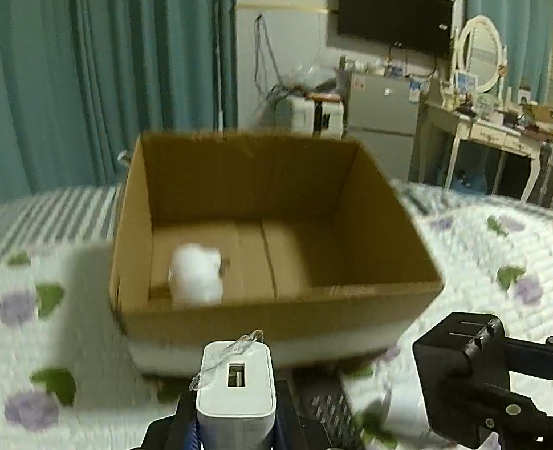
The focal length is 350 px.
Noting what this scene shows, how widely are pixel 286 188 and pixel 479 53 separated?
2.275m

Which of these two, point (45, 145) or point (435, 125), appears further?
point (435, 125)

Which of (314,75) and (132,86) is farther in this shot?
(132,86)

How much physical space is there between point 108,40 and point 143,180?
198.2cm

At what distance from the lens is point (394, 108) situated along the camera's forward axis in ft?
5.583

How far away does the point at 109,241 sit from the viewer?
0.356 meters

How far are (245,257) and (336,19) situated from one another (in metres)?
1.976

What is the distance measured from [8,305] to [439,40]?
2.379 meters

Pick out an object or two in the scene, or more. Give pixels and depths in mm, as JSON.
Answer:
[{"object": "dressing table", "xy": [492, 129], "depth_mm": 1671}, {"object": "white USB charger", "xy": [236, 414], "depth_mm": 84}, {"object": "white tube", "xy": [404, 409], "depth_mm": 225}, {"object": "black remote", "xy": [324, 406], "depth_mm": 236}, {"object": "wall TV", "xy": [395, 26], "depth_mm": 1778}, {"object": "open cardboard box", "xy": [276, 232], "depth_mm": 387}]

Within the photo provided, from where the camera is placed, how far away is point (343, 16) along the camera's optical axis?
174.8 centimetres

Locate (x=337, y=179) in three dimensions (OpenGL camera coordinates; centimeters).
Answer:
(6.7, 5.1, -37.9)

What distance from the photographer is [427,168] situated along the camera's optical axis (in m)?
2.147

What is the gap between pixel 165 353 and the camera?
0.662 feet

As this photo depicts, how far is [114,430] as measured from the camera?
0.199m

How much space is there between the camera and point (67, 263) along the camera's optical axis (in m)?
0.318

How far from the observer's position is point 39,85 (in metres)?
1.308

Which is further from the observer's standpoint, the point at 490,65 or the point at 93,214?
the point at 490,65

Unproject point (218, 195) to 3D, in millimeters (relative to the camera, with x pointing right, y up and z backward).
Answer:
(-60, 32, -361)
